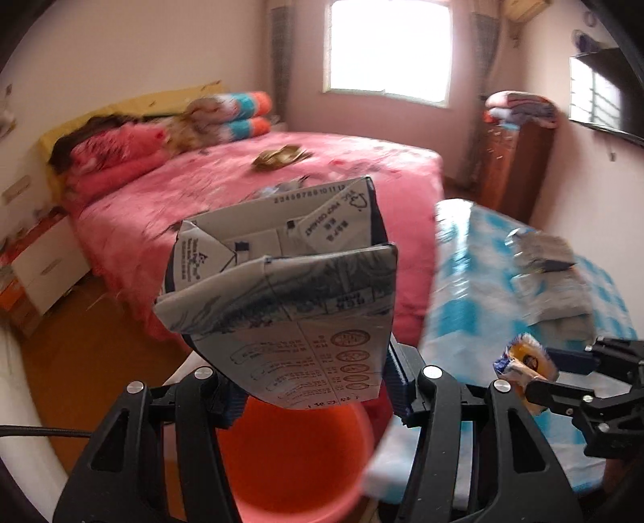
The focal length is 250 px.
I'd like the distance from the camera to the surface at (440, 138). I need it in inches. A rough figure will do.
~87 inches
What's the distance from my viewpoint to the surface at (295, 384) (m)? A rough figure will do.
~0.08 meters
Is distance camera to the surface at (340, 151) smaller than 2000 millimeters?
yes
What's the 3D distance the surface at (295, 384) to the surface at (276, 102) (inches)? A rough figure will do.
~128 inches
